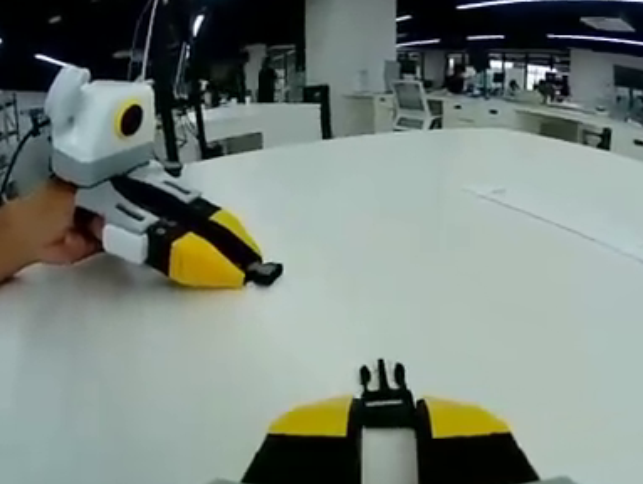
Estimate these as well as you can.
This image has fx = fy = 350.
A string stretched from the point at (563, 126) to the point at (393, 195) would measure 2.797 m.
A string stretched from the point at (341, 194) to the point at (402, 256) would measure 0.157 m.
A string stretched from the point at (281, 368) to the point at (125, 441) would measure 0.084 m.
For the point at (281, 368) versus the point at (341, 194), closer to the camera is the point at (281, 368).
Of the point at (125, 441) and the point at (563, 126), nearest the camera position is the point at (125, 441).
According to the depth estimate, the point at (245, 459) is 0.115 m from the camera.
